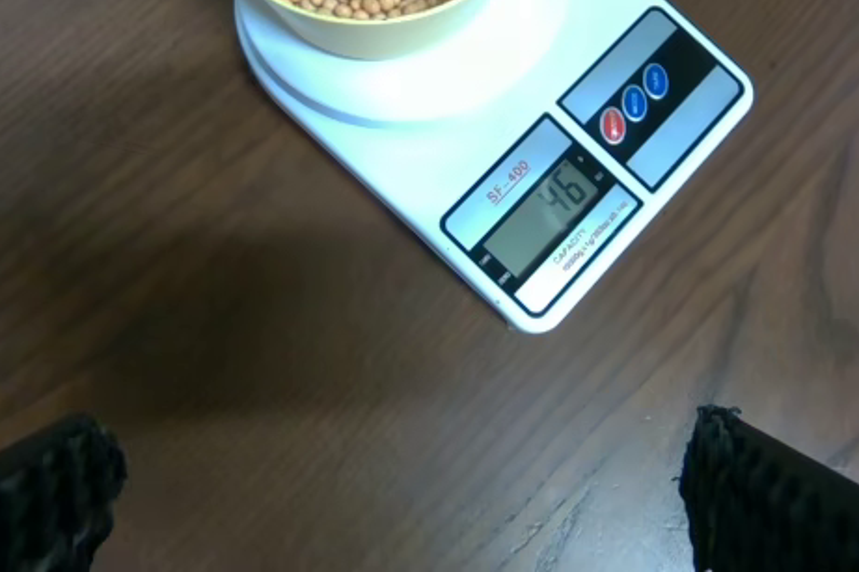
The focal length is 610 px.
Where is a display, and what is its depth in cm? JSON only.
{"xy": [559, 200], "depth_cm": 24.7}
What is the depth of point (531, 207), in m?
0.24
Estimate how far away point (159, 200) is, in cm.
26.4
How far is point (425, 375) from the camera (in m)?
0.24
